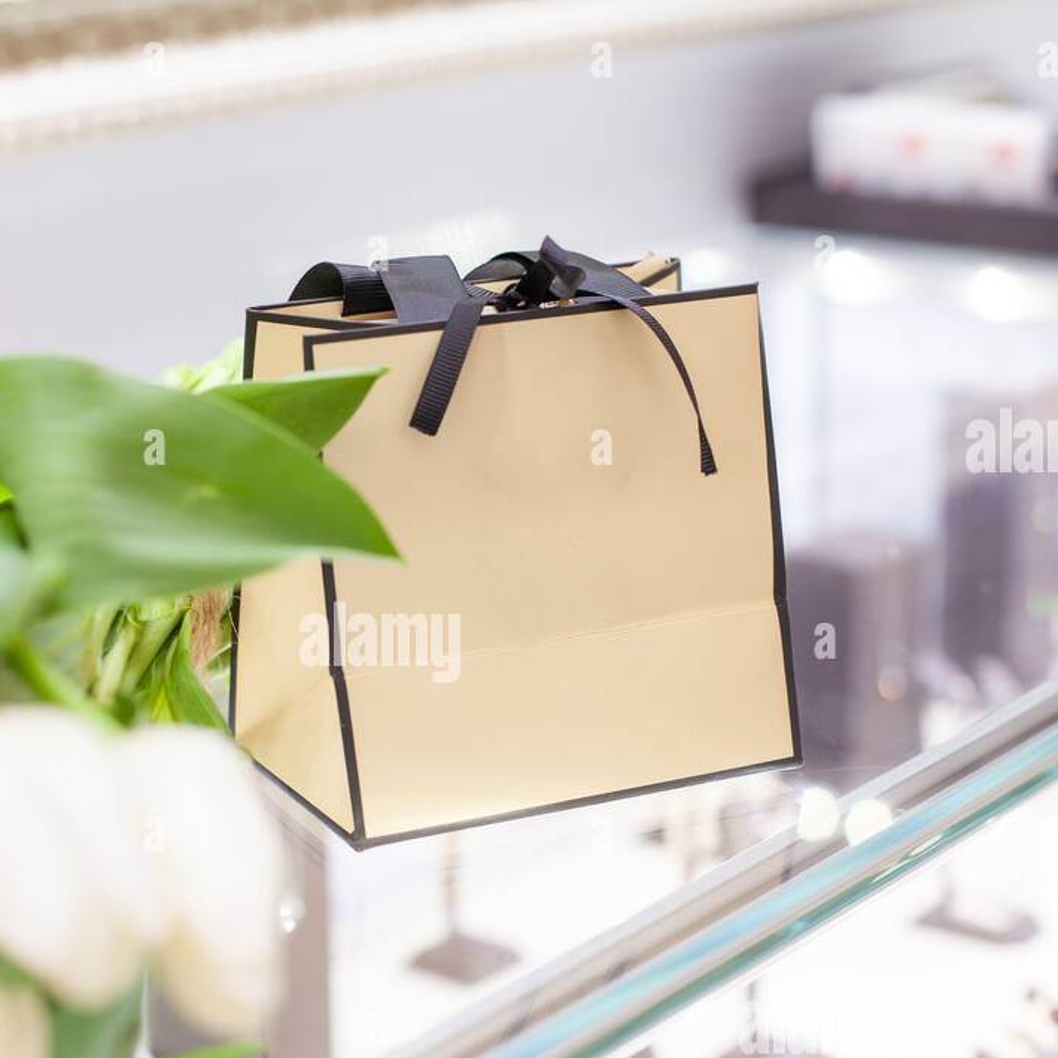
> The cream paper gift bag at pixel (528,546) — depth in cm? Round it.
Around 86 cm.
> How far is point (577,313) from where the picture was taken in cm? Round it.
84 cm or so.
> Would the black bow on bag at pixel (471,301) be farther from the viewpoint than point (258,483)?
yes
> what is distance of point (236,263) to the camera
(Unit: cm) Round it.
It's roughly 180 cm from the lens.
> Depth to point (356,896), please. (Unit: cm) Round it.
Around 88 cm.
